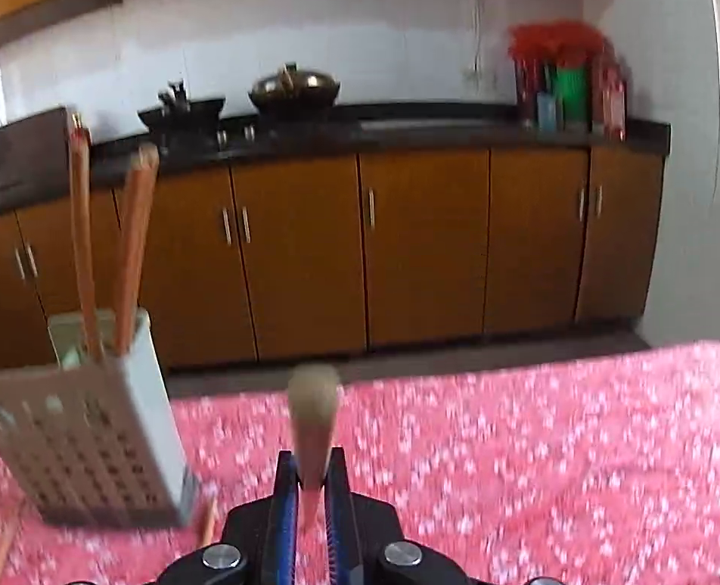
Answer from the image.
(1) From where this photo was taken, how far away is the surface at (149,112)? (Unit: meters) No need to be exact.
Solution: 1.38 meters
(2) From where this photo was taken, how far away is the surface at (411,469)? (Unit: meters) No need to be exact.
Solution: 0.33 meters
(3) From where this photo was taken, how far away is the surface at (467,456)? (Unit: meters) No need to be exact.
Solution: 0.34 meters
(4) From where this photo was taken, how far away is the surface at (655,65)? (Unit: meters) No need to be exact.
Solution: 1.38 meters
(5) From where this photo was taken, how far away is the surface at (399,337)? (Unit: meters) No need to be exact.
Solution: 1.62 meters
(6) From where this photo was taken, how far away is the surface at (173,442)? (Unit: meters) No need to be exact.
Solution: 0.28 meters
